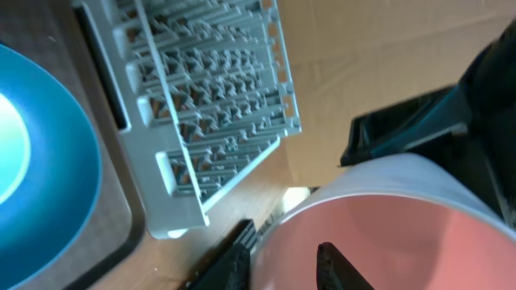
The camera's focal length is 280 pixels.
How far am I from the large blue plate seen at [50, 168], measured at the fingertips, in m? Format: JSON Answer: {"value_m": 0.304}
